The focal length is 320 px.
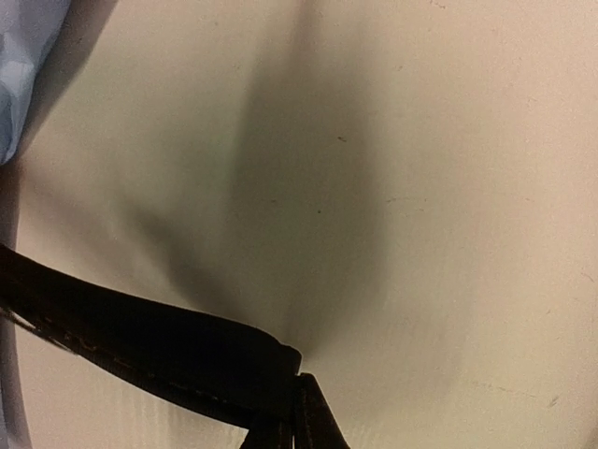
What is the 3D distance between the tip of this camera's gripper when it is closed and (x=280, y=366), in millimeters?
9

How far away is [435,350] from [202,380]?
0.082 m

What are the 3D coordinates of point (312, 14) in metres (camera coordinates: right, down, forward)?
(0.008, -0.078, 0.103)

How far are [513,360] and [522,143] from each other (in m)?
0.089

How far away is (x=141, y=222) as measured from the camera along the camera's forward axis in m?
0.102

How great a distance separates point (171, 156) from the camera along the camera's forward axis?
0.334 feet

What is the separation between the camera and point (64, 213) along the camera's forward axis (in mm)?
101

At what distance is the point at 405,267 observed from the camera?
0.338 ft

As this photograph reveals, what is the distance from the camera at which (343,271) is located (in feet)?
0.337

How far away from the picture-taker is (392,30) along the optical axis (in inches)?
4.05

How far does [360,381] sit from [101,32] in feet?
0.557

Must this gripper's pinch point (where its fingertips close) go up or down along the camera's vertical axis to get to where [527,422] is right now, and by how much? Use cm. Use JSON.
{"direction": "down", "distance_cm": 4.2}

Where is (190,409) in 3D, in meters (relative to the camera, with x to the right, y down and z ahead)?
(-0.037, 0.067, 0.101)

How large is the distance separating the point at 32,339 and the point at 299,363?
114 millimetres

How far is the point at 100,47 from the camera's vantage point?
0.101 m

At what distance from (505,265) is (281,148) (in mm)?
94

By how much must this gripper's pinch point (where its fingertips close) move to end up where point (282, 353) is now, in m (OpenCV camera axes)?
(-0.005, -0.009, 0.006)

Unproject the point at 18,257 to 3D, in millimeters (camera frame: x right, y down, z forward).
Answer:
(-113, 13, 99)

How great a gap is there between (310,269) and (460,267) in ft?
0.176

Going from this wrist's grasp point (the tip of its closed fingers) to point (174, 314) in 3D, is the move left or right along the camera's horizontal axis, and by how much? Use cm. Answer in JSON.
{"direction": "left", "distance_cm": 4.2}

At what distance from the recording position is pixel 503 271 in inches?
4.07

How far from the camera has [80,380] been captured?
0.331 feet
